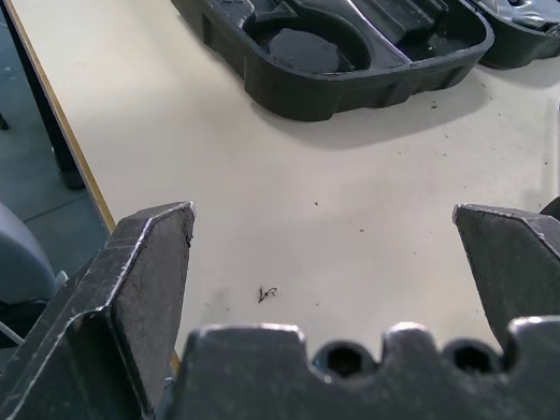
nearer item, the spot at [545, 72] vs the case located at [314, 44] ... the case located at [314, 44]
